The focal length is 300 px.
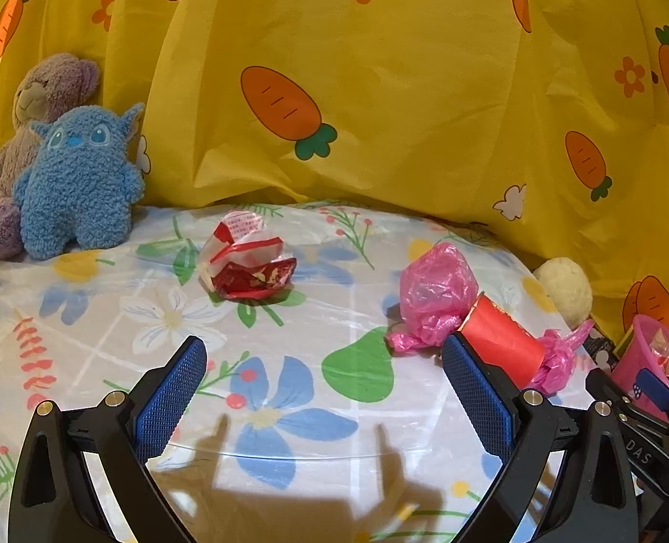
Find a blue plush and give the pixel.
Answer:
(74, 187)

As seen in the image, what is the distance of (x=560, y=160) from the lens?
1.259 ft

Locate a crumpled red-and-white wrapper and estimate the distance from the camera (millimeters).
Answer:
[244, 259], 237 millimeters

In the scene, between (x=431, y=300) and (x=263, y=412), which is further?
(x=431, y=300)

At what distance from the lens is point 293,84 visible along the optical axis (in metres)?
0.337

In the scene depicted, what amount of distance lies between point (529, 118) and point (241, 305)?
41.8 centimetres

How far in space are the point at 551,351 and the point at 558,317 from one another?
155mm

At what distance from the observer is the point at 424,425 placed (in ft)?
0.616

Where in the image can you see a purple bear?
(36,97)

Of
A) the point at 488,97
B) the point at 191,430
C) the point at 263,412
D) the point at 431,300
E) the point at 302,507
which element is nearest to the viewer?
the point at 302,507

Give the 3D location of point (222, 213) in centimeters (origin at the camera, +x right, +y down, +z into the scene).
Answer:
(-15.0, -7.6, 36.4)

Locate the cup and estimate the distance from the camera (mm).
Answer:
(503, 340), 206 mm

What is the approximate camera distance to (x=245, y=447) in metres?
0.155

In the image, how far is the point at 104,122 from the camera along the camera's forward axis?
0.811 feet

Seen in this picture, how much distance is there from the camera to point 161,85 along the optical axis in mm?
240

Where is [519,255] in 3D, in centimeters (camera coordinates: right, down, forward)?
(34.6, -2.5, 46.5)

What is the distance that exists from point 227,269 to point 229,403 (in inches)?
4.41

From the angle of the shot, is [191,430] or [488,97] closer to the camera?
[191,430]

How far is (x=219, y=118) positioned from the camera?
31.6cm

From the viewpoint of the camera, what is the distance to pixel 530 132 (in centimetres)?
30.1

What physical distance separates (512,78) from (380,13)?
180 mm
